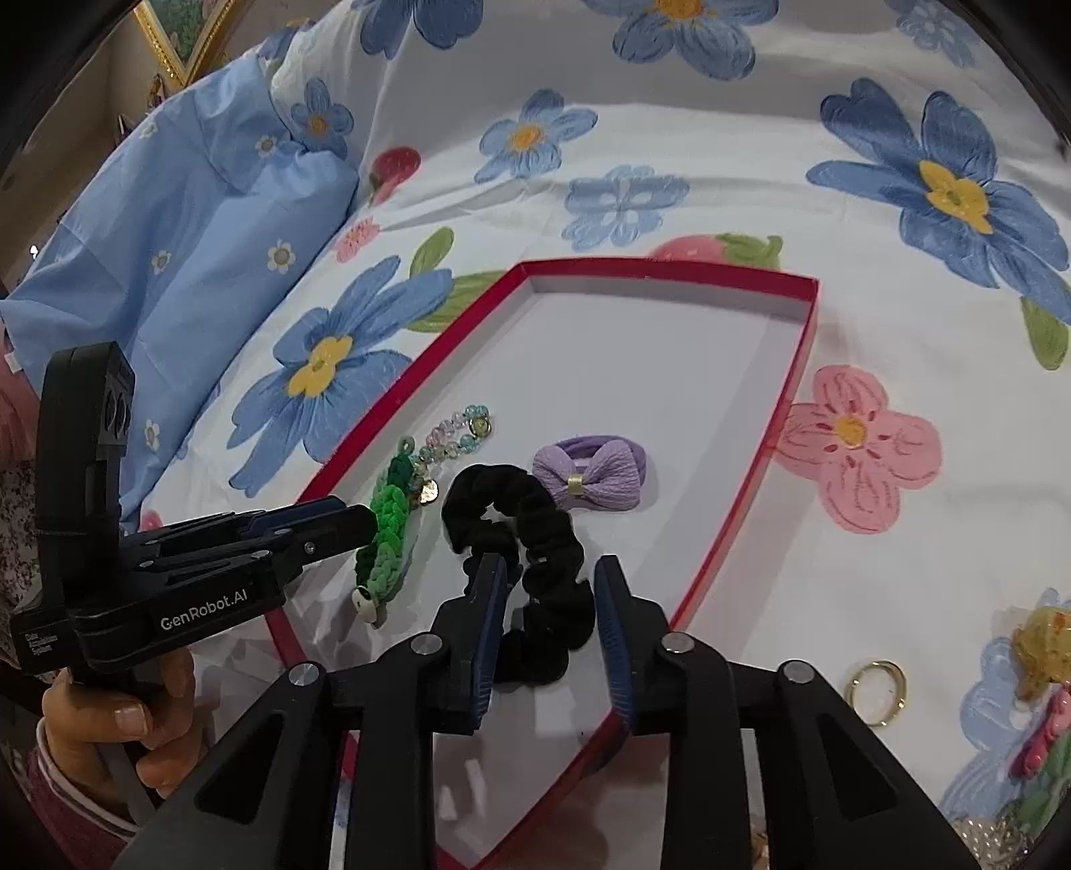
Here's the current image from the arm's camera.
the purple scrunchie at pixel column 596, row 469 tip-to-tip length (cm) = 5
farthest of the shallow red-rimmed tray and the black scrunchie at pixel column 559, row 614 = shallow red-rimmed tray
